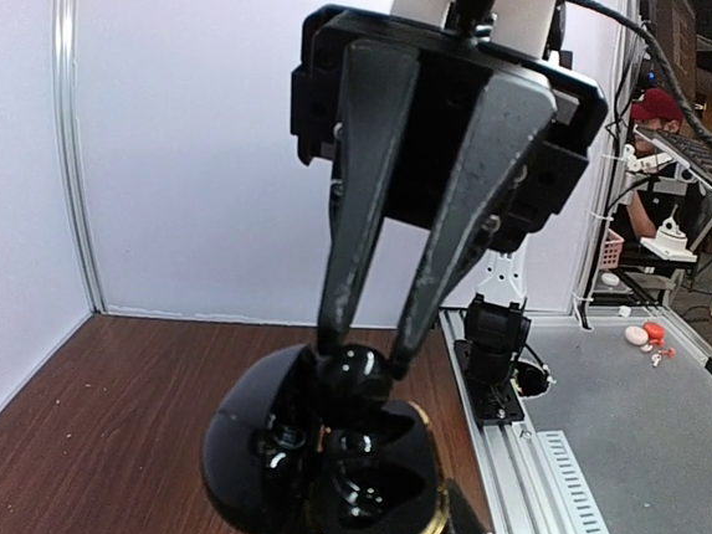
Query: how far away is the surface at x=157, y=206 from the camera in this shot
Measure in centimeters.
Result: 72.5 centimeters
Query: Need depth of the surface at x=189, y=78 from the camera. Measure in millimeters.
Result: 636 millimeters
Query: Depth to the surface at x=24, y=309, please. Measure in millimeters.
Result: 572 millimeters
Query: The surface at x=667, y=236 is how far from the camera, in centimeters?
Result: 105.7 centimeters
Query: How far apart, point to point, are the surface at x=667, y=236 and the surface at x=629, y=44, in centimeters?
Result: 78.2 centimeters
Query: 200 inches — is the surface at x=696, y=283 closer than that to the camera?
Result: yes
